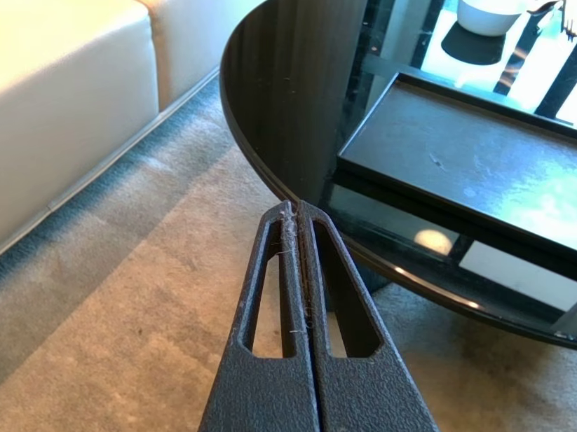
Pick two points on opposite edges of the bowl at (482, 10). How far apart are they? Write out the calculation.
Real size ≈ 10.6 cm
Opposite edges: (457, 5), (518, 17)
Apparent size = √((518 − 457)² + (17 − 5)²) = 62 px
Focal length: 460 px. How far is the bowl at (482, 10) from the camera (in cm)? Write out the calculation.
Depth = focal length × real size / apparent size = 460 × 10.6 / 62 = 78.6 cm
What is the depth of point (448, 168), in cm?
56.1
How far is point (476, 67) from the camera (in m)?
0.758
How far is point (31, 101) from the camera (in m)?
0.763
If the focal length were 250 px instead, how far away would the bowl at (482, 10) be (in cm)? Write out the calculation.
Depth = focal length × real size / apparent size = 250 × 10.6 / 62 = 42.7 cm
